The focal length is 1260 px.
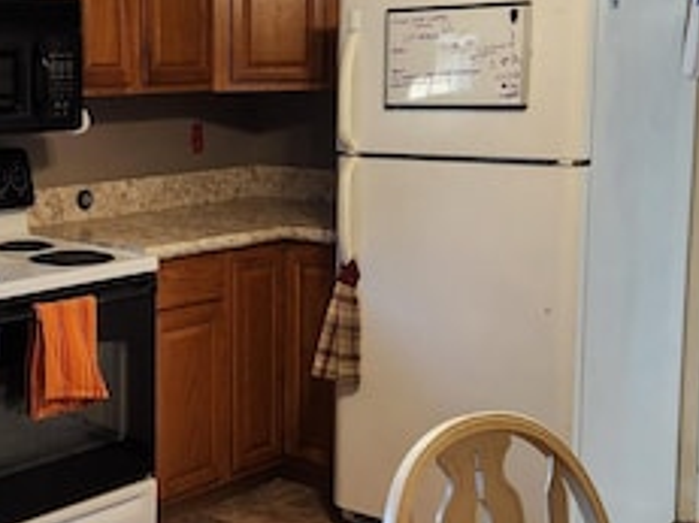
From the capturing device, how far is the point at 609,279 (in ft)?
11.1

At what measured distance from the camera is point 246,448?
3958 mm

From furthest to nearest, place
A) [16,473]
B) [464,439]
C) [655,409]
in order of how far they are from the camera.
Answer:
[655,409], [16,473], [464,439]

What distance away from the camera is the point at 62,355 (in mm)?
3052

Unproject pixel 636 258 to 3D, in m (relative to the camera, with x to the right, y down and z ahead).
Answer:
(0.75, -0.01, 3.51)

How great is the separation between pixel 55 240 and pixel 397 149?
3.37 feet

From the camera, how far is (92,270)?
10.5ft

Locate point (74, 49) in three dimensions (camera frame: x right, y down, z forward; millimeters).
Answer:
(-765, -593, 3433)

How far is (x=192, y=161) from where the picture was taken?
14.5 ft

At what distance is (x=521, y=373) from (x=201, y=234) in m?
1.01

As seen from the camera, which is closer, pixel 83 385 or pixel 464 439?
pixel 464 439

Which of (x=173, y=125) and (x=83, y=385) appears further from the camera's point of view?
(x=173, y=125)

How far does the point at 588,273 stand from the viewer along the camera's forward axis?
10.8 feet

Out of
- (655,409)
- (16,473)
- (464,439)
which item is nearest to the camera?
(464,439)

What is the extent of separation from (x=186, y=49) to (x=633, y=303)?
1524mm

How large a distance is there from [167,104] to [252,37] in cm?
45

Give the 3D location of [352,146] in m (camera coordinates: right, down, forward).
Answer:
(0.00, -0.32, 3.54)

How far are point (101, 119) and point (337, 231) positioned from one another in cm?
94

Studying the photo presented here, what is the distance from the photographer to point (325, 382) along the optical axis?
3.98 meters

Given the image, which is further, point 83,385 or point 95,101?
point 95,101

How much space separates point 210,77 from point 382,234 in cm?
87

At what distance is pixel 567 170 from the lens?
3206 millimetres

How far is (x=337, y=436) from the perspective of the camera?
149 inches
